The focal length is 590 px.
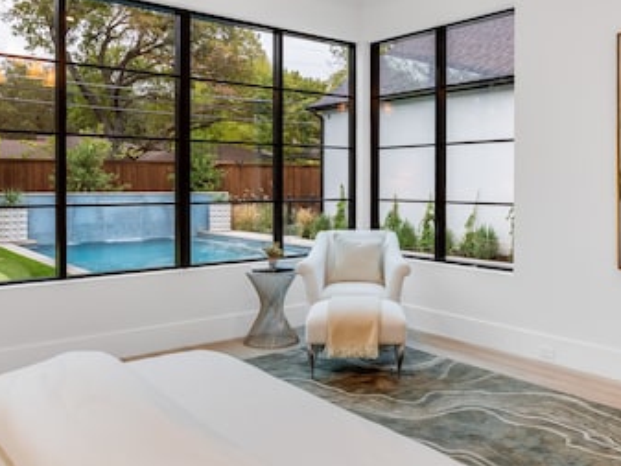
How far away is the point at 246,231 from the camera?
5.13 meters

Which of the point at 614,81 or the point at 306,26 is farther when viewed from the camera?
the point at 306,26

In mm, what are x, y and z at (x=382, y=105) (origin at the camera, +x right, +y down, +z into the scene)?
(692, -1209, 5519)

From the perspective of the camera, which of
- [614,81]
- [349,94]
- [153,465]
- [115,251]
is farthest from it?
[349,94]

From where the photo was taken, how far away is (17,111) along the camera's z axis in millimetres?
4053

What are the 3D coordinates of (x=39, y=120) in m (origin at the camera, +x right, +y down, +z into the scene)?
(-1.81, -0.77, 4.13)

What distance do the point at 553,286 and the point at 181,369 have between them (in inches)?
113

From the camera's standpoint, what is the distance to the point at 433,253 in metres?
5.10

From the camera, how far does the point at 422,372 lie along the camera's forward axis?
3947mm

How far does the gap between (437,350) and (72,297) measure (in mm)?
2608

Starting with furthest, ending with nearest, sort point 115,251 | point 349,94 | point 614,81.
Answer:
point 349,94 → point 115,251 → point 614,81

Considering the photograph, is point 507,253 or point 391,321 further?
point 507,253

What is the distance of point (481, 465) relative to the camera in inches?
105

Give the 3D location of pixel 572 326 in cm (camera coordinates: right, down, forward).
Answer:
(180, 64, 400)

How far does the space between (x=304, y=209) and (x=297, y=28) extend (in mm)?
1613

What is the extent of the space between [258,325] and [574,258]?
2367 millimetres

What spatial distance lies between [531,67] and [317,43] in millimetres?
2090

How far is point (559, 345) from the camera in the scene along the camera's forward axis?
13.3 feet

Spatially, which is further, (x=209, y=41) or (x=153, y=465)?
(x=209, y=41)

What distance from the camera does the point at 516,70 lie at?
4.22 metres

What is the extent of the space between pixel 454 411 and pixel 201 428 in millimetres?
2038

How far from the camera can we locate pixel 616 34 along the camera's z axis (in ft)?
11.8

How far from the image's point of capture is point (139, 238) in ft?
15.1
